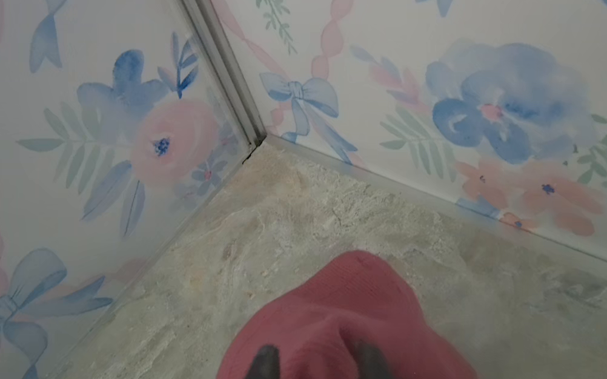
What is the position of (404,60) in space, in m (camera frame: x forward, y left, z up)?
(0.410, -0.106, 0.128)

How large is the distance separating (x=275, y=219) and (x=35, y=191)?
28.1 cm

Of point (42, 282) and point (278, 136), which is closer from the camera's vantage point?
point (42, 282)

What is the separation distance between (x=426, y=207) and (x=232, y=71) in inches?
13.27

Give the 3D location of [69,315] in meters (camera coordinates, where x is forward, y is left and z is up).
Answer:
(0.576, 0.305, -0.150)

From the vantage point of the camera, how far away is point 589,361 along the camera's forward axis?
0.371 metres

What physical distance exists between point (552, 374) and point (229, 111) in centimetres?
52.7

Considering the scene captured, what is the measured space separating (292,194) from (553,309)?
0.330 m

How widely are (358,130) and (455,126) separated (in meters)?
0.143

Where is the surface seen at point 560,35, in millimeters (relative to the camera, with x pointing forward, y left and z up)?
(297, -202, 113)

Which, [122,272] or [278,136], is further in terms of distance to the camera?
[278,136]

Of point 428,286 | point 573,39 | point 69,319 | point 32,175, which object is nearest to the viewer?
point 573,39

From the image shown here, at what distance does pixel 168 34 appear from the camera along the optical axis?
541mm

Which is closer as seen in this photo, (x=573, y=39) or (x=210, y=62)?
(x=573, y=39)

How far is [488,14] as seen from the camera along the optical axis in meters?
0.320

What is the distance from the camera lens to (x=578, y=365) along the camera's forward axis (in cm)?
37.1

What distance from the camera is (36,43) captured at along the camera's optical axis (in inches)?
17.00

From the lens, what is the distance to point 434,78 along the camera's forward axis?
0.403 m

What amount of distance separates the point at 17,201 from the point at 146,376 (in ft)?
0.760

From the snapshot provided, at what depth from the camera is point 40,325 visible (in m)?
0.551

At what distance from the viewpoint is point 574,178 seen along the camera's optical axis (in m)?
0.383

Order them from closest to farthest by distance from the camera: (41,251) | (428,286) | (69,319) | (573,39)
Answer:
(573,39) → (428,286) → (41,251) → (69,319)

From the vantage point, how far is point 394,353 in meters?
0.161
